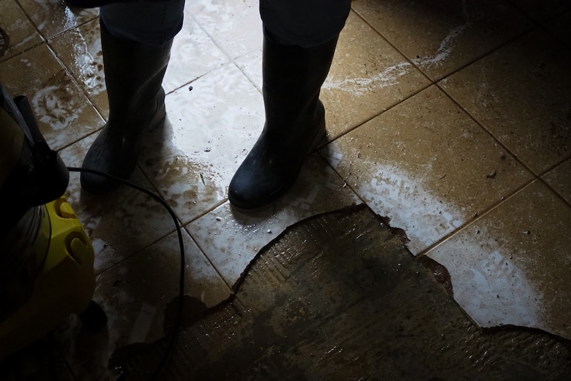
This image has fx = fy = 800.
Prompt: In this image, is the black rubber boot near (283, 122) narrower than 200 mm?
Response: yes

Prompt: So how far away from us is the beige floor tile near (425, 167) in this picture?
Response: about 158.1 cm

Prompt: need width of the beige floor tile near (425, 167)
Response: about 32.0 cm

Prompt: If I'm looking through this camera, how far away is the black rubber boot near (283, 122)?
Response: about 148.2 cm

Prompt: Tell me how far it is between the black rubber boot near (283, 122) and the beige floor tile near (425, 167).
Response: about 30.9 cm

